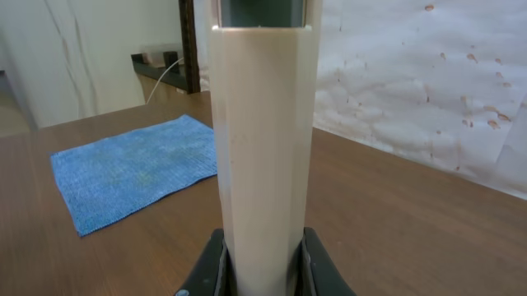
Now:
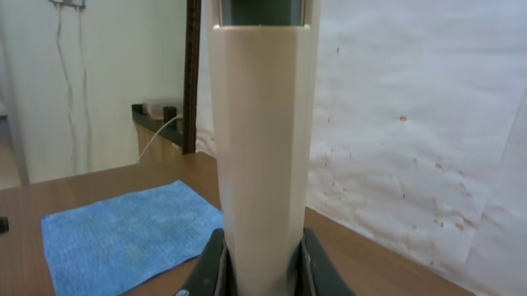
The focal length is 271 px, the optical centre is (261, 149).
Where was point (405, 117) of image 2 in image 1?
[432, 6]
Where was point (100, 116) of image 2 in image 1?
[101, 69]
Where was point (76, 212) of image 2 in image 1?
[84, 148]
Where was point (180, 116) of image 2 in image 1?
[182, 60]
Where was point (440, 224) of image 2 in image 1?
[470, 124]
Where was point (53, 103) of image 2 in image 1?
[50, 58]
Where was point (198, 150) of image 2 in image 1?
[203, 89]
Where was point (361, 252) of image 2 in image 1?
[380, 164]
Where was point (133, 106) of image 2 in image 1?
[133, 56]
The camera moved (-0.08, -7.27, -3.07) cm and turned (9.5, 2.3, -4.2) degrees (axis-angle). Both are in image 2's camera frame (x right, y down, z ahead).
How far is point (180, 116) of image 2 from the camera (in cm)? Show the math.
In image 1: (182, 60)
Lens distortion: small
Without the rotation = (182, 60) rotated by (-9.5, -2.3, 4.2) degrees = (179, 101)
Shift in y = 101 - 116 = -15 px
Pixels from centre = 101 - 149 = -48 px
Depth = (focal length * move down - pixels from centre * move ahead) / shift = (271 * (-7.27) - (-48) * (-3.07)) / (-15) = (-1970.17 - 147.36) / (-15) = -2117.53 / (-15) = 141.2 cm
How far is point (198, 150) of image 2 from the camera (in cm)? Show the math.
In image 1: (203, 89)
Lens distortion: small
Without the rotation = (203, 89) rotated by (-9.5, -2.3, 4.2) degrees = (196, 130)
Shift in y = 130 - 150 = -20 px
Pixels from centre = 130 - 149 = -19 px
Depth = (focal length * move down - pixels from centre * move ahead) / shift = (271 * (-7.27) - (-19) * (-3.07)) / (-20) = (-1970.17 - 58.33) / (-20) = -2028.5 / (-20) = 101.4 cm
